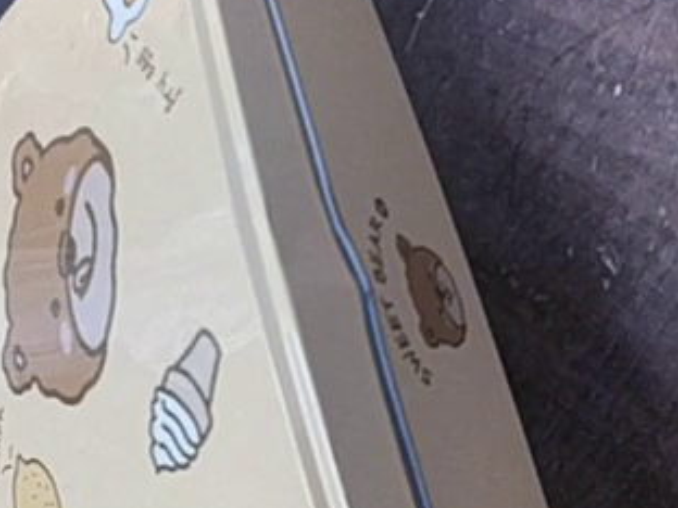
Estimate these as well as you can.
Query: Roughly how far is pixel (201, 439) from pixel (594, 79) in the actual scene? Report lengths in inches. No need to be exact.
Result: Roughly 3in in a straight line.
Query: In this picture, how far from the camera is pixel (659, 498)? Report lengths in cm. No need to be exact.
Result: Looks like 11cm.
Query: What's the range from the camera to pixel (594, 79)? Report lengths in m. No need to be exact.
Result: I'd say 0.12m.
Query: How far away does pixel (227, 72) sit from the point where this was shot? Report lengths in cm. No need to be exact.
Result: Around 10cm.
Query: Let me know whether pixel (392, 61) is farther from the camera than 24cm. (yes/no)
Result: No.
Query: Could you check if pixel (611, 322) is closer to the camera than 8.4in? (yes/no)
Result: Yes.
